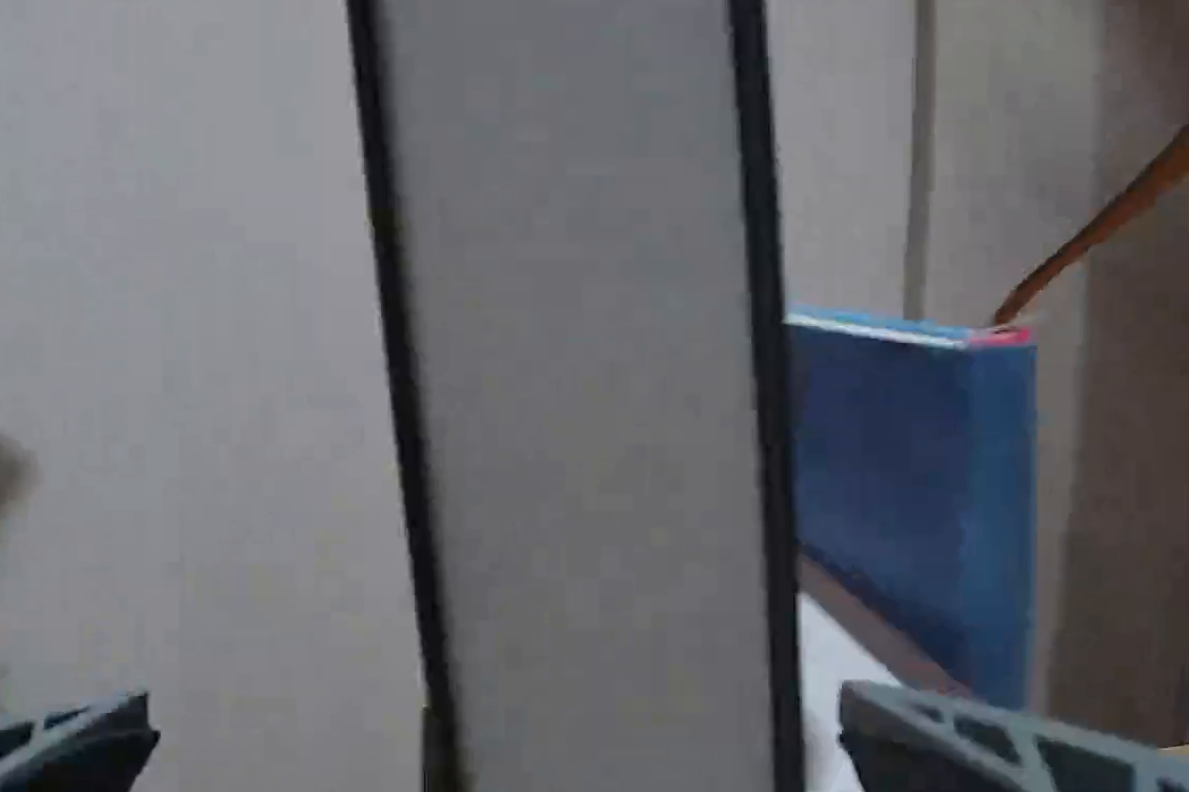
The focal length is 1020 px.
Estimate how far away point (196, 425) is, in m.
1.395
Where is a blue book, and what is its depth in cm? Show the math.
Location: (911, 415)
Edges: (911, 322), (911, 644)
Apparent size = 644 − 322 = 322 px
True size ≈ 5.0 cm
Depth = focal length × true size ÷ apparent size = 1020 × 5.0 ÷ 322 = 15.8 cm
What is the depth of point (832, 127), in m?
1.304
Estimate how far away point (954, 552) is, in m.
0.146
